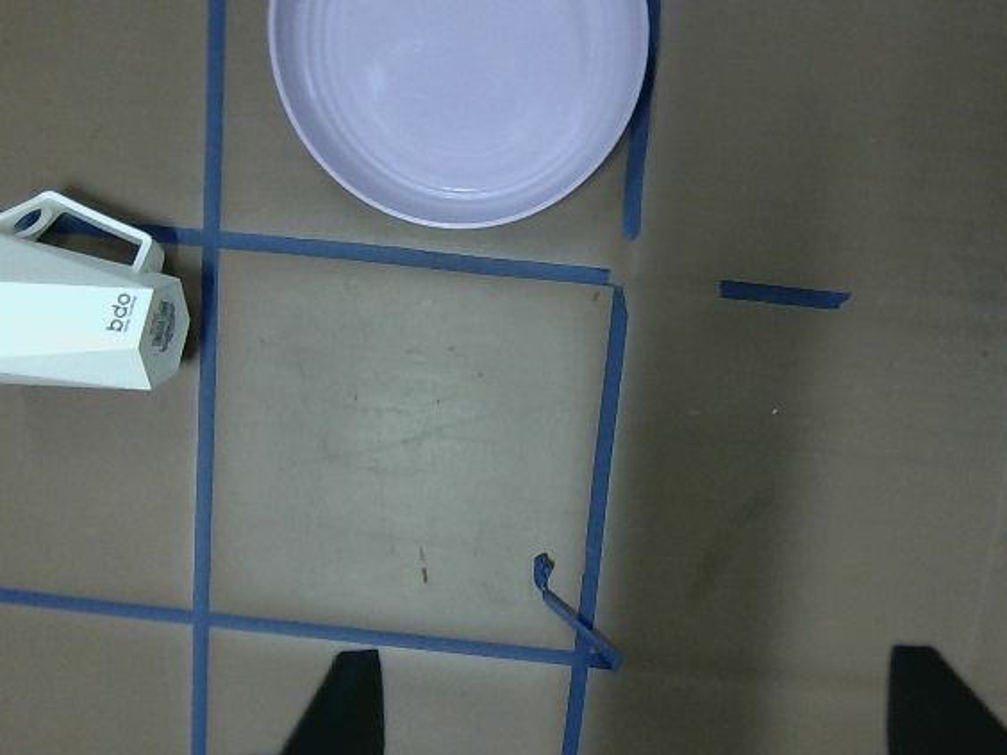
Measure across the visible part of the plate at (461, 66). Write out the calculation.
Physical size ~ 19.5 cm
Edge pixels: (275, 78), (641, 78)
Size in the image = 641 - 275 = 366 px
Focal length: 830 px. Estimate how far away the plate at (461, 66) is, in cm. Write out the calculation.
Depth = focal length * physical size / size in the image = 830 * 19.5 / 366 = 44.2 cm
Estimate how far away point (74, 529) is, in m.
0.512
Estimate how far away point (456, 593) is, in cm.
51.2
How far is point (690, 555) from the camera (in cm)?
50.4
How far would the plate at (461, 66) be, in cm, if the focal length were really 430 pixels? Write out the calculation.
Depth = focal length * physical size / size in the image = 430 * 19.5 / 366 = 22.9 cm
